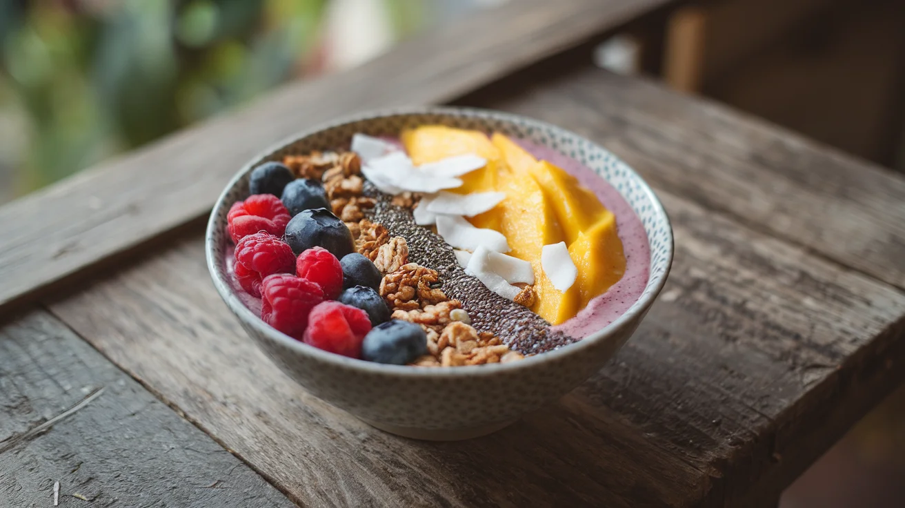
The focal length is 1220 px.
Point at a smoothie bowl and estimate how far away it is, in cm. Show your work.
Location: (438, 264)
Opposite edges: (210, 264), (670, 264)
Apparent size = 670 - 210 = 460 px
Real size ~ 13.5 cm
Depth = focal length * real size / apparent size = 1220 * 13.5 / 460 = 35.8 cm
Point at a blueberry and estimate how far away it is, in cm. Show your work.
Location: (319, 232)
Opposite edges: (286, 226), (351, 239)
Apparent size = sqrt((351 - 286)**2 + (239 - 226)**2) = 66 px
Real size ~ 1.9 cm
Depth = focal length * real size / apparent size = 1220 * 1.9 / 66 = 35.1 cm
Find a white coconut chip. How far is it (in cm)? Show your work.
Location: (403, 176)
Opposite edges: (362, 167), (461, 186)
Apparent size = sqrt((461 - 362)**2 + (186 - 167)**2) = 101 px
Real size ~ 3.2 cm
Depth = focal length * real size / apparent size = 1220 * 3.2 / 101 = 38.7 cm
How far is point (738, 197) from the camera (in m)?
0.474
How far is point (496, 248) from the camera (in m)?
0.368
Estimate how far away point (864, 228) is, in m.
0.455
